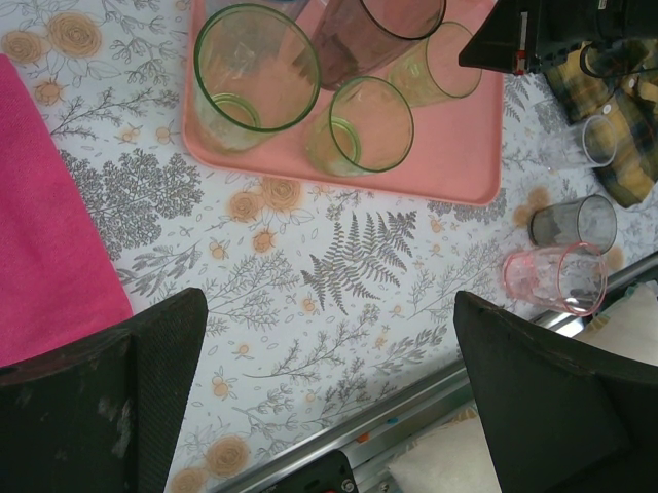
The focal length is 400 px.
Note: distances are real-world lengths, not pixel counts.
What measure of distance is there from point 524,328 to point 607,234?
49.2 centimetres

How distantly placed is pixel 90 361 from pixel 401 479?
330 mm

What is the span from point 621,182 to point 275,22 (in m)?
0.564

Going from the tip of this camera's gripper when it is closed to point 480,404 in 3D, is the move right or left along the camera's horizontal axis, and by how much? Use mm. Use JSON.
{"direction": "right", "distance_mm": 46}

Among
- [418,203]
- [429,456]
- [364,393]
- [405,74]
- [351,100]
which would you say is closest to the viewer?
[429,456]

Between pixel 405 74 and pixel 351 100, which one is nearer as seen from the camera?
pixel 351 100

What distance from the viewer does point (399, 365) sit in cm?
46.1

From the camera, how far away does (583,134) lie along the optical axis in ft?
1.605

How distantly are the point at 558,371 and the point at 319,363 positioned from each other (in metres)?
0.361

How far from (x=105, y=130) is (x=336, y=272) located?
0.841ft

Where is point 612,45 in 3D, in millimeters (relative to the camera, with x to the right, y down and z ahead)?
(221, -156, 307)

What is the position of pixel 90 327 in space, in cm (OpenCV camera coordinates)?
(-18.7, 6.4, 31.9)

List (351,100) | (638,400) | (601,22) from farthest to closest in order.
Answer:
(351,100), (601,22), (638,400)

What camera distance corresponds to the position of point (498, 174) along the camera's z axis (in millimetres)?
508

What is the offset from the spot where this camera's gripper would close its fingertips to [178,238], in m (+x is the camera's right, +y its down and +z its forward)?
(-0.137, -0.027, 0.223)

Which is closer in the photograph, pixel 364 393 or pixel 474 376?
pixel 474 376

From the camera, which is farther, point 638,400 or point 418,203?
point 418,203

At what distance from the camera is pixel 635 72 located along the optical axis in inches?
22.70

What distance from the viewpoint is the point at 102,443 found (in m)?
0.082

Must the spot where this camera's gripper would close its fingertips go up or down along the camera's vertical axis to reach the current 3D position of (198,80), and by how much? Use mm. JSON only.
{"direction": "up", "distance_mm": 120}

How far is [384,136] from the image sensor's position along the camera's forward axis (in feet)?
1.331

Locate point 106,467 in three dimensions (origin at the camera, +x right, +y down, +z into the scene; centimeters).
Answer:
(-4.6, 4.6, 8.4)

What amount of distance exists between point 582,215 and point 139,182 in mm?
492

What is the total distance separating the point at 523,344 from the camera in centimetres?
9.5

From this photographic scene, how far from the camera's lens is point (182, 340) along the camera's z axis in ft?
0.408

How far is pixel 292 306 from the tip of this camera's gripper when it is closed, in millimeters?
269

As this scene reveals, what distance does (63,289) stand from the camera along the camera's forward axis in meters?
0.316
